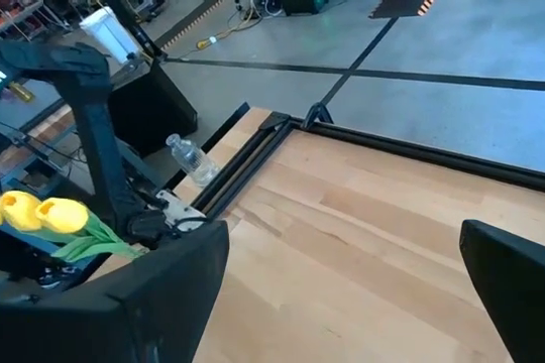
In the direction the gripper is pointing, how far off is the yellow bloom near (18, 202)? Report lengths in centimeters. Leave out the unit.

19.5

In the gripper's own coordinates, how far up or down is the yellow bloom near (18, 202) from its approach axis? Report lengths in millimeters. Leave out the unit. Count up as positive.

-78

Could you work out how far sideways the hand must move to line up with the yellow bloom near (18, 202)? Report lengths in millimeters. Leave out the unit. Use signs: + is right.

-304

